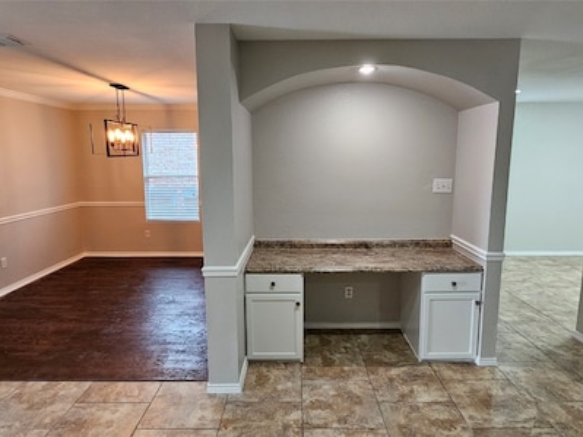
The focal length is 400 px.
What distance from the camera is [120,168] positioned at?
6.45 meters

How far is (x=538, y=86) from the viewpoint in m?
4.75

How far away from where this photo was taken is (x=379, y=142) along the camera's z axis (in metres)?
3.62

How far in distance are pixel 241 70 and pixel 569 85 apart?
3972 mm

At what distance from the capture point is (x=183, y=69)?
3.66 m

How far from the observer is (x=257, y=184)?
364 cm

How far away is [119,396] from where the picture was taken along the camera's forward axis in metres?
2.77

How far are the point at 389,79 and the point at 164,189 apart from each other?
4.30m

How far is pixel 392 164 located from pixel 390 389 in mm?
1881

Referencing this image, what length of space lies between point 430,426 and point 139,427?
1765mm

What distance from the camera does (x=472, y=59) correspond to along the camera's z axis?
288cm

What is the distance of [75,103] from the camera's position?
6.03 meters

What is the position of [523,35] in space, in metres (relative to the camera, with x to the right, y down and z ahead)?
(1.58, -1.24, 2.76)

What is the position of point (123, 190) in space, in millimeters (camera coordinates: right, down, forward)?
(-2706, -445, 6497)

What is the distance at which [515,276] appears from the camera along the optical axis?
5.48 m

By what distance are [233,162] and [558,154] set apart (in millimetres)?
5905

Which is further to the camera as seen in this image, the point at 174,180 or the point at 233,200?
the point at 174,180

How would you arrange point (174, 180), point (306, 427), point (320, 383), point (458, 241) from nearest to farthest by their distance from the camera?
1. point (306, 427)
2. point (320, 383)
3. point (458, 241)
4. point (174, 180)

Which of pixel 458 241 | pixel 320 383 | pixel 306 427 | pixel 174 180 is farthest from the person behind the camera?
pixel 174 180

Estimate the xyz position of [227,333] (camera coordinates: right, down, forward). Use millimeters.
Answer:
(-443, 792, 2772)

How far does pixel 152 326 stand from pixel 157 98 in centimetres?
320

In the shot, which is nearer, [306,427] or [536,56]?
[306,427]

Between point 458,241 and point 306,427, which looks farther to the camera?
point 458,241
